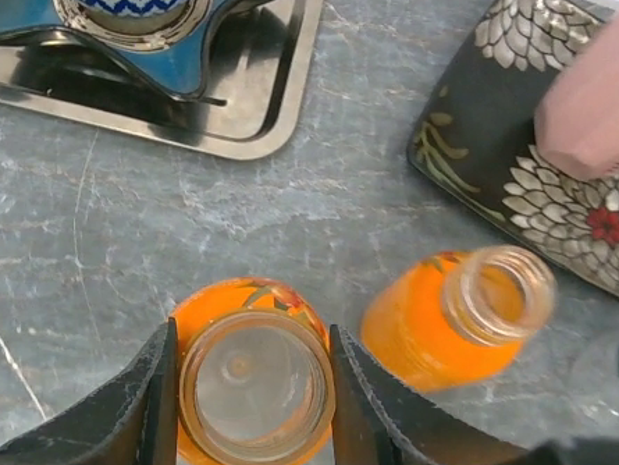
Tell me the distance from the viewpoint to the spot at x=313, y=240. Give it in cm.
33.7 centimetres, roughly.
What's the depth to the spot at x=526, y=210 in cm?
Close to 36.2 centimetres.
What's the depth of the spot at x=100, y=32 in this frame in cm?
About 34.7 centimetres from the camera.
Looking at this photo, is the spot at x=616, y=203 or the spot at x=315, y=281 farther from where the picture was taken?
The spot at x=616, y=203 is further away.
